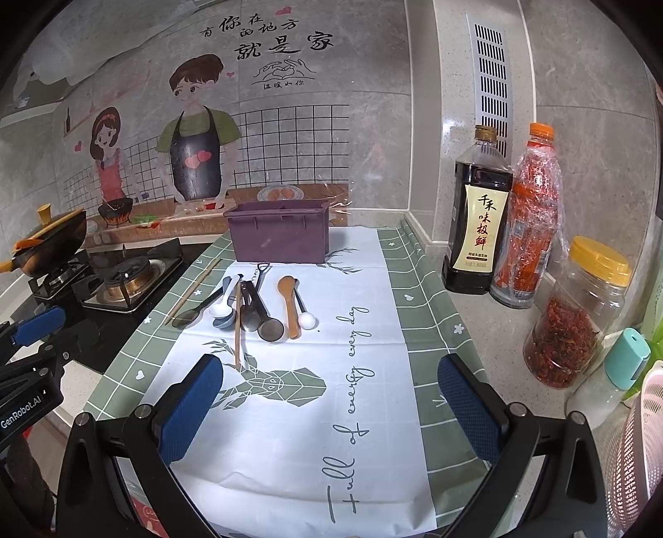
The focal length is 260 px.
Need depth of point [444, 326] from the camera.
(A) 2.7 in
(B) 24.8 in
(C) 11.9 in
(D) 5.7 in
(C)
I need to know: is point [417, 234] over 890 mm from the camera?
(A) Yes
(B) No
(B)
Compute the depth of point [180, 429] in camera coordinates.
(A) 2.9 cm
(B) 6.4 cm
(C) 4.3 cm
(B)
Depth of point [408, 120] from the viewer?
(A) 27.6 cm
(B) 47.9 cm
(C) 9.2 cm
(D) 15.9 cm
(B)
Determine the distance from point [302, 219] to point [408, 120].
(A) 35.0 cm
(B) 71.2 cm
(A)
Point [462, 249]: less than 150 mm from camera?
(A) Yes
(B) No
(B)
